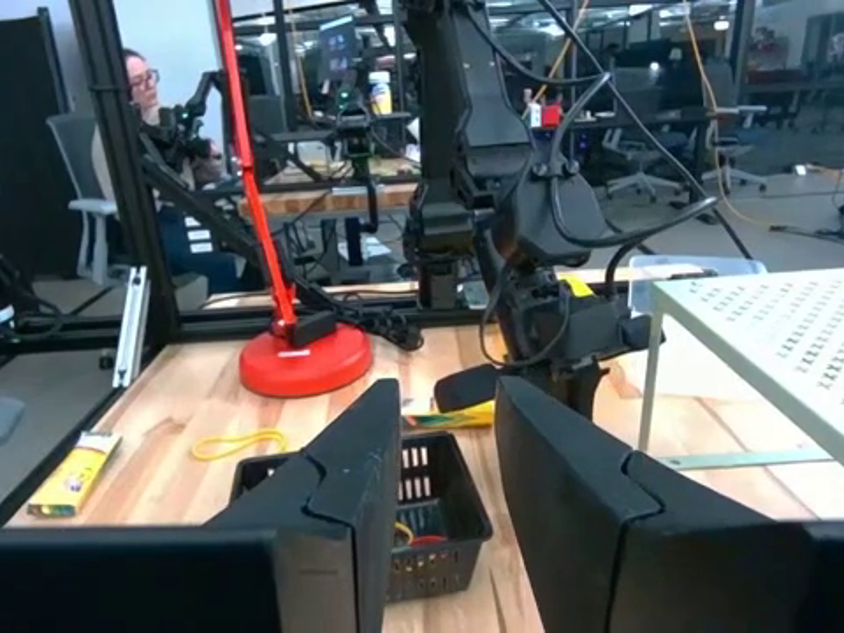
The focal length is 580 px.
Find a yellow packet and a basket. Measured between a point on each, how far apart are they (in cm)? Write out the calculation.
Yellow packet: pixel (58, 500), depth ~ 43.8 cm
Basket: pixel (440, 510), depth ~ 41.8 cm
Gap in the image plane ~ 29.2 cm
Depth gap = 43.8 - 41.8 = 2.0 cm
Distance = sqrt(gap in the image plane**2 + depth gap**2) = sqrt(29.2**2 + 2.0**2) = 29.3 cm
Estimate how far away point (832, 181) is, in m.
4.329
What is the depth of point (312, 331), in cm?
64.5
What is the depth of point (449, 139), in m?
0.632
